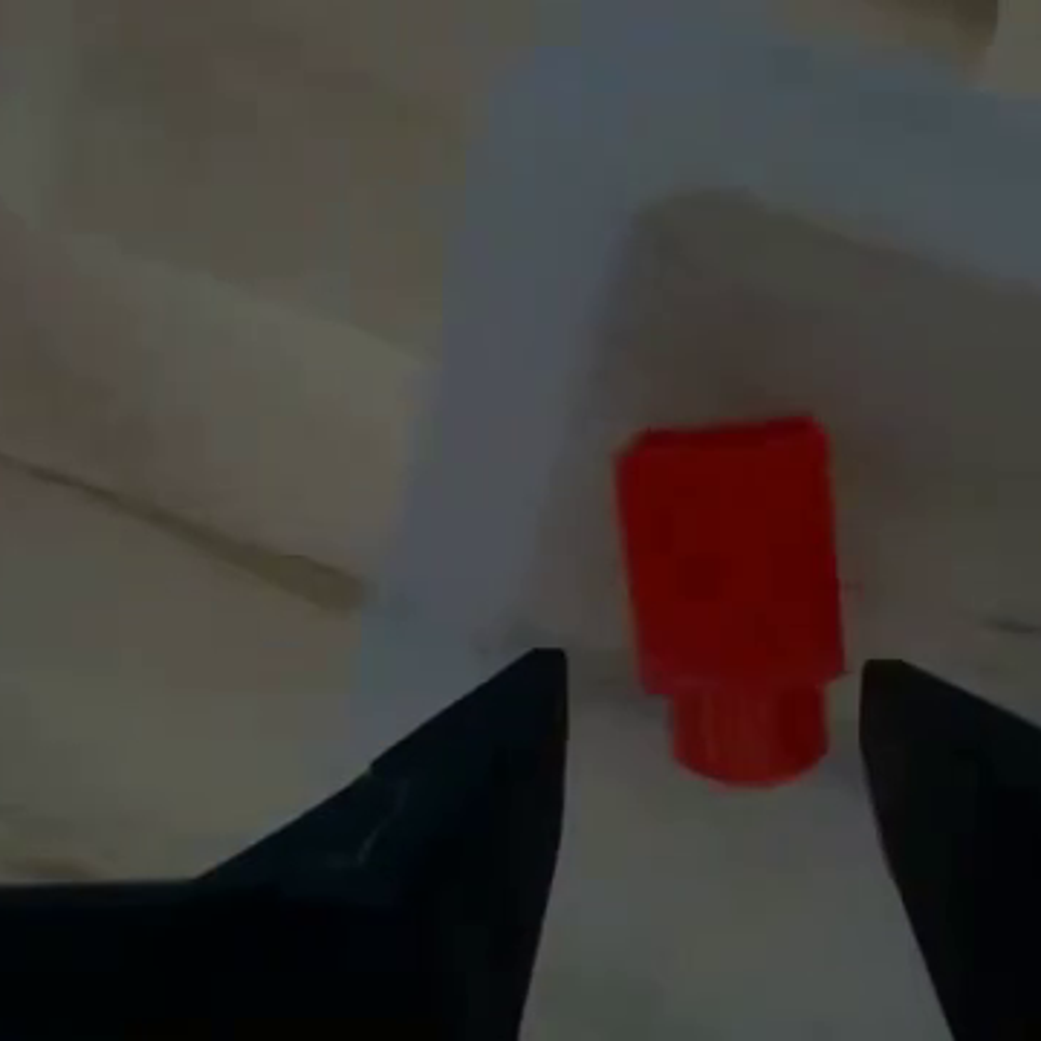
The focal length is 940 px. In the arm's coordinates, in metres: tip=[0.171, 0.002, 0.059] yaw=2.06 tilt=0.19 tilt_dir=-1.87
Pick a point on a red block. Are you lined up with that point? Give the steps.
Red block: pixel (727, 579)
Going straight down, the gripper lands at: (740, 591)
Gap right in the picture ≈ -0.003 m
Gap up in the picture ≈ 0.001 m
Picture right, in the arm's axes = (cos(yaw), sin(yaw)) = (cos(2.06), sin(2.06)) = (-0.470, 0.883)
Picture up, in the arm's axes = (-sin(yaw), cos(yaw)) = (-0.883, -0.470)
Move = gap right * picture right + gap up * picture up = -0.003 * (-0.470, 0.883) + 0.001 * (-0.883, -0.470) = (0.001, -0.003) m
Goal = tip + move = (0.171, 0.002) + (0.001, -0.003) = (0.172, -0.001) m
Length of the move = sqrt(0.001^2 + (-0.003)^2) = 0.003 m
Lined up (within 0.02 m)? 0.003 < 0.02, so yes
